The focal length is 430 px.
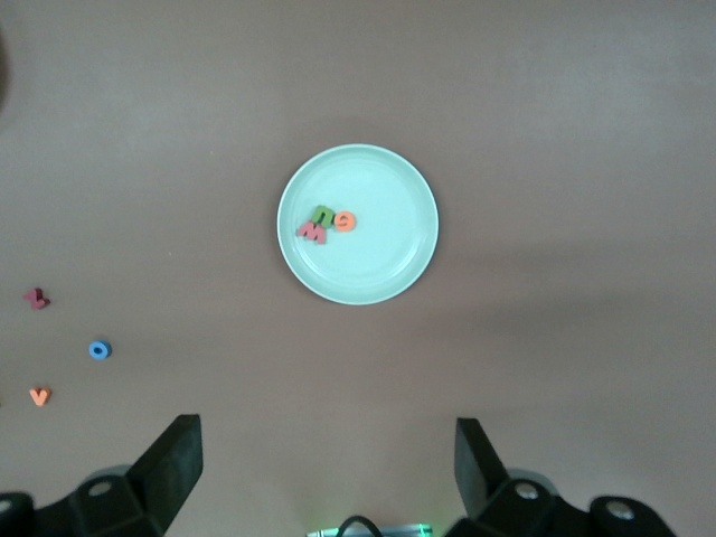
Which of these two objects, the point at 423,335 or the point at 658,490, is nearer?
the point at 423,335

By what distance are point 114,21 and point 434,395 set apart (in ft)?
2.039

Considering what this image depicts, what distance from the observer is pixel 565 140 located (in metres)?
0.540

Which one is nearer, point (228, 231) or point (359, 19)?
point (359, 19)

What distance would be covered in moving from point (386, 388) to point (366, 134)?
0.348 meters

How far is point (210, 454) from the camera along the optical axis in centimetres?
63.6

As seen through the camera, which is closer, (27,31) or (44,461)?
(27,31)

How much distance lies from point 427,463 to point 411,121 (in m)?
0.491

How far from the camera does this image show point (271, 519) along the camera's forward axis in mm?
667

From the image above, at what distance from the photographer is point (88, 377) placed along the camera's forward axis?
23.66 inches

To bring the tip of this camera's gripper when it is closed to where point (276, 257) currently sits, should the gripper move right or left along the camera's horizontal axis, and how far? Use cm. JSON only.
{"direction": "left", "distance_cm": 9.9}

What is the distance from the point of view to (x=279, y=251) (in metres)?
0.565

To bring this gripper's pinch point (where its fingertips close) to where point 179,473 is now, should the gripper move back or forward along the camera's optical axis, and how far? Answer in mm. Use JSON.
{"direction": "back", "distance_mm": 32}

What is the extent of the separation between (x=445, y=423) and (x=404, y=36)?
1.711 feet

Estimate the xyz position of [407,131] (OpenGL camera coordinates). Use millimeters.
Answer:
(58, 171, -533)

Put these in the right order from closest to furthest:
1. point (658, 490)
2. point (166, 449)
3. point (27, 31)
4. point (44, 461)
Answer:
point (166, 449) → point (27, 31) → point (44, 461) → point (658, 490)

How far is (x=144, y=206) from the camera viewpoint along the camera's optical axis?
546 mm

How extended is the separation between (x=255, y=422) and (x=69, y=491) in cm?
30.7

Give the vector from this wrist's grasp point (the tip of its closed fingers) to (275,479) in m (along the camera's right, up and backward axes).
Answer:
(-0.117, -0.256, -0.485)

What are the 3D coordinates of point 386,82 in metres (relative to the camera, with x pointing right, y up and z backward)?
(0.031, 0.226, -0.518)

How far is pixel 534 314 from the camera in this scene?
595 millimetres

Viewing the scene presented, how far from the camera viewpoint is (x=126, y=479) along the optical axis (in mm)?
114

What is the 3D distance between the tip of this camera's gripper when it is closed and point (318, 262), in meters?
0.406

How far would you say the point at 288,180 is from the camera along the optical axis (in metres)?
0.544

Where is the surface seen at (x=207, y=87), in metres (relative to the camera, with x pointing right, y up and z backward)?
(-0.183, 0.218, -0.514)

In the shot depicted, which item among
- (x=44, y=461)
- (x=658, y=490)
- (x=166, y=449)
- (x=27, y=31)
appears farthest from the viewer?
(x=658, y=490)

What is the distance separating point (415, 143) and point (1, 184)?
518 mm
